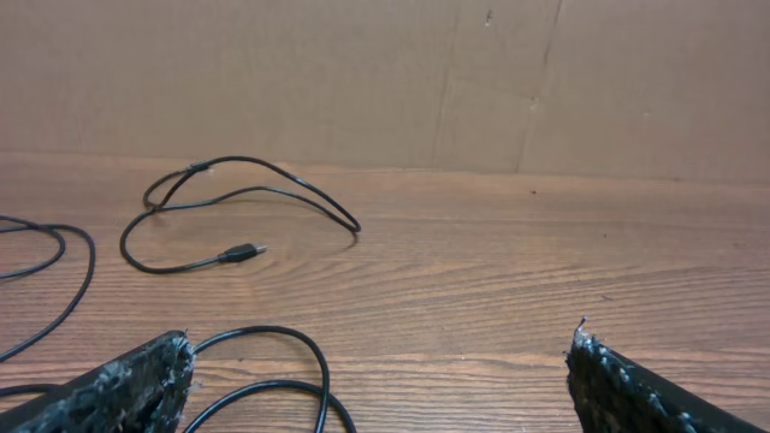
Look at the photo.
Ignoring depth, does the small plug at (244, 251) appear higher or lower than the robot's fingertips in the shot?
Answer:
Higher.
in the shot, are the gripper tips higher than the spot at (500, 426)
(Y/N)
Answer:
Y.
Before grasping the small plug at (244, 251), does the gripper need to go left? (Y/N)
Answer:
Y.
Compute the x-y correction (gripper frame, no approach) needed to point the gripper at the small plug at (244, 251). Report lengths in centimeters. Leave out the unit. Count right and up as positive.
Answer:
[-14.1, -13.1]
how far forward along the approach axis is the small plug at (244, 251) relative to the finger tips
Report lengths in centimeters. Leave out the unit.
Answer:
26.5
